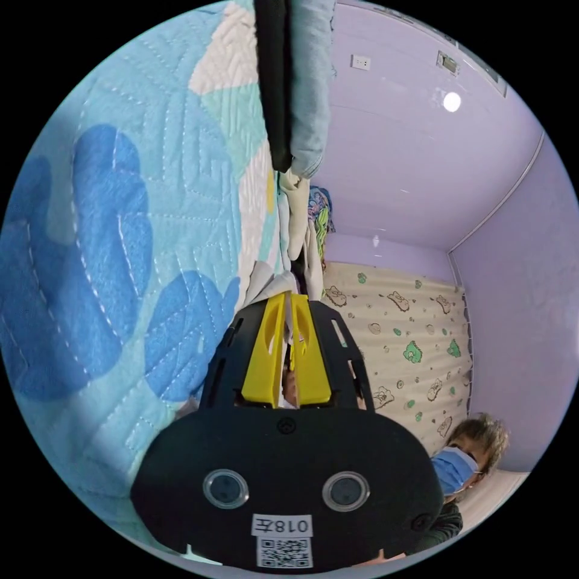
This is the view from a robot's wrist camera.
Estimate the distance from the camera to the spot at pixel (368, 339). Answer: ~1.38 meters.
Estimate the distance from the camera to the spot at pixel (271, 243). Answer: ~0.28 meters.
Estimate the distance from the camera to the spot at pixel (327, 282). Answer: ~1.60 meters.
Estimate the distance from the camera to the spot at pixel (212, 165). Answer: ~0.08 meters.
